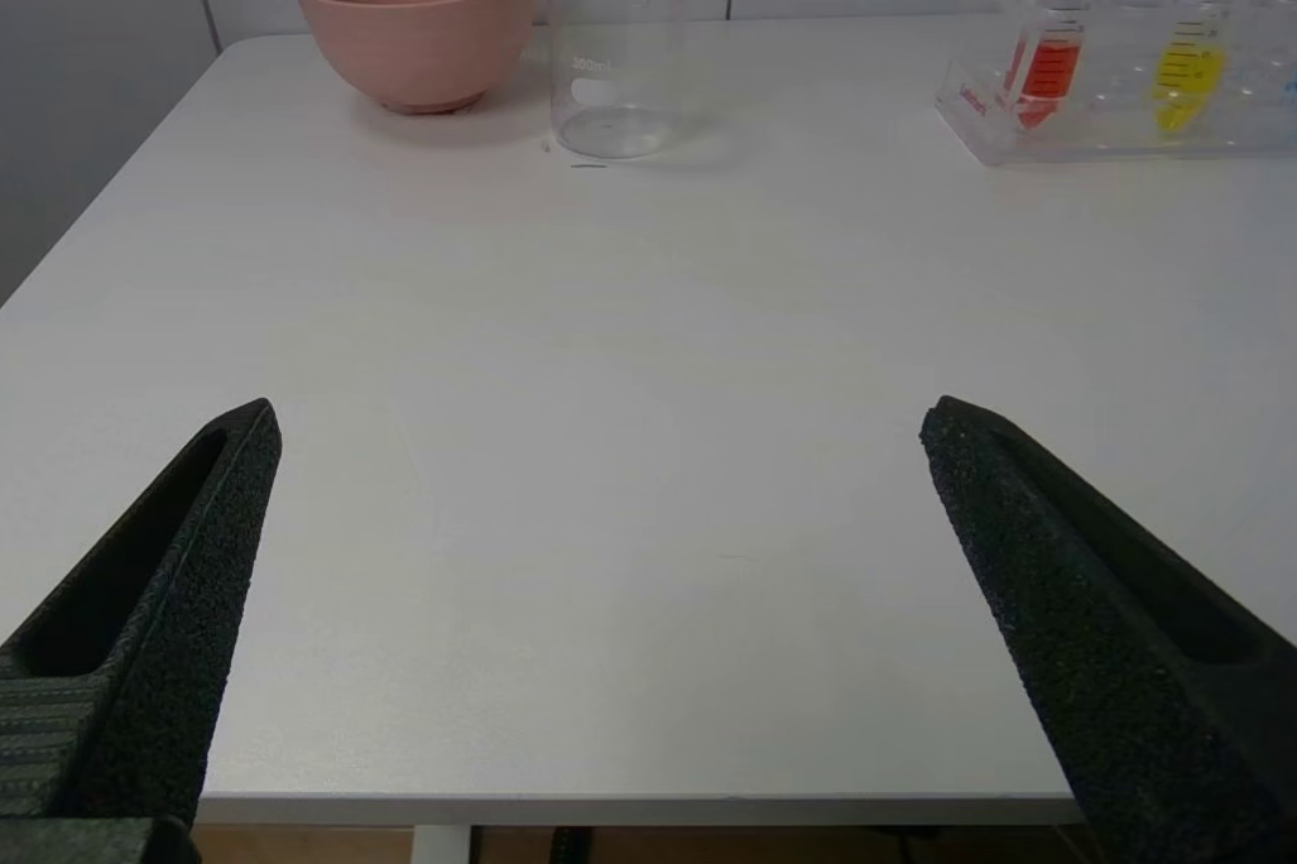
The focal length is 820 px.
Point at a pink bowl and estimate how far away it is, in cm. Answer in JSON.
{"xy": [424, 52], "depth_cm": 45.9}
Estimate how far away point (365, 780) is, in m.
0.215
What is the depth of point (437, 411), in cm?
31.5
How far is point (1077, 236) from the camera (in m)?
0.381
